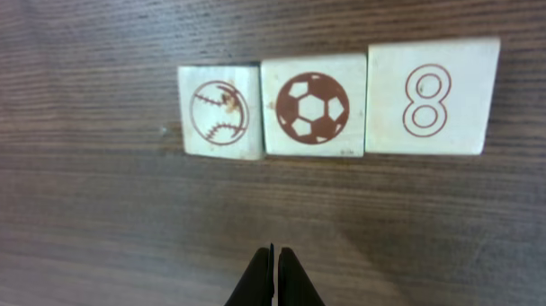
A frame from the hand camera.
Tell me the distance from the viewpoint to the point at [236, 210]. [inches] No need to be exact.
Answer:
6 in
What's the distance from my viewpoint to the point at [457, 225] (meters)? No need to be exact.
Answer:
0.11 m
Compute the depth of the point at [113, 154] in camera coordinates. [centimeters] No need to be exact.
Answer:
15 cm
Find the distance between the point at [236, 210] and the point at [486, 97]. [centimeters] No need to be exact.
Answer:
11 cm
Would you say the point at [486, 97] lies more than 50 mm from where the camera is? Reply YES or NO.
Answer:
YES
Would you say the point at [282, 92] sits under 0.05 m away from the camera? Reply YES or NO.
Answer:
NO
